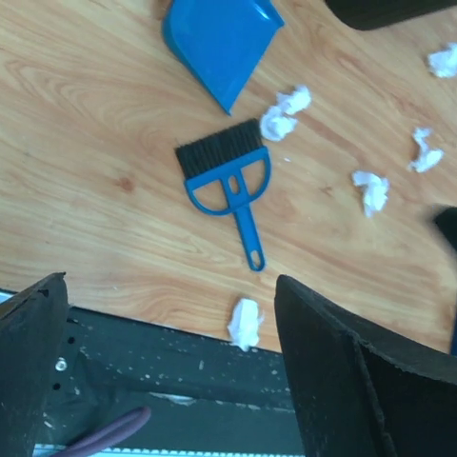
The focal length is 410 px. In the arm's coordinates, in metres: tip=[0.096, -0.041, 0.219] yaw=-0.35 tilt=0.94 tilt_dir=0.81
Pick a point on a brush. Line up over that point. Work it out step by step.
Brush: at (214, 159)
Where the gripper would land: (42, 237)
Gap right in the image ≈ 0.166 m
Gap up in the image ≈ 0.076 m
Image right, in the arm's axes = (cos(yaw), sin(yaw)) = (cos(-0.35), sin(-0.35)) = (0.939, -0.343)
Image up, in the arm's axes = (-sin(yaw), cos(yaw)) = (0.343, 0.939)
Move = gap right × image right + gap up × image up = 0.166 × (0.939, -0.343) + 0.076 × (0.343, 0.939) = (0.182, 0.014) m
Target = tip + move = (0.096, -0.041) + (0.182, 0.014) = (0.278, -0.027) m
Length of the move = √(0.182² + 0.014²) = 0.183 m
Lined up to begin with (within 0.02 m)? 0.183 ≥ 0.02, so no
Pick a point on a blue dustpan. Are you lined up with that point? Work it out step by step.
Blue dustpan: at (217, 32)
Where the gripper would land: (42, 237)
Gap right in the image ≈ 0.166 m
Gap up in the image ≈ 0.199 m
Image right, in the arm's axes = (cos(yaw), sin(yaw)) = (cos(-0.35), sin(-0.35)) = (0.939, -0.343)
Image up, in the arm's axes = (-sin(yaw), cos(yaw)) = (0.343, 0.939)
Move = gap right × image right + gap up × image up = 0.166 × (0.939, -0.343) + 0.199 × (0.343, 0.939) = (0.224, 0.130) m
Target = tip + move = (0.096, -0.041) + (0.224, 0.130) = (0.320, 0.089) m
Length of the move = √(0.224² + 0.130²) = 0.259 m
Lined up (within 0.02 m)? 0.259 ≥ 0.02, so no
